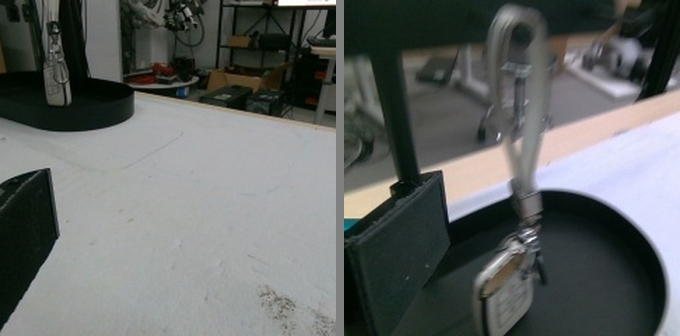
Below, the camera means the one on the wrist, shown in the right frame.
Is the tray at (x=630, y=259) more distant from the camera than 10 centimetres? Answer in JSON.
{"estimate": true}
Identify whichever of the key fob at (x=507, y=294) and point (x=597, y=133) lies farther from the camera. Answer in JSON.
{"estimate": "point (x=597, y=133)"}
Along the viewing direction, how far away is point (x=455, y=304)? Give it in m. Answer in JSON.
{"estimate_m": 0.223}
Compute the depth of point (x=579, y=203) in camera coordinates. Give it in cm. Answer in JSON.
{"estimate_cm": 27.5}
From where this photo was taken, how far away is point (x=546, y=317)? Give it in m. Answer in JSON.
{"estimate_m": 0.214}
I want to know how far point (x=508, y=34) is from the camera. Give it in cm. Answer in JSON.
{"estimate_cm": 13.3}
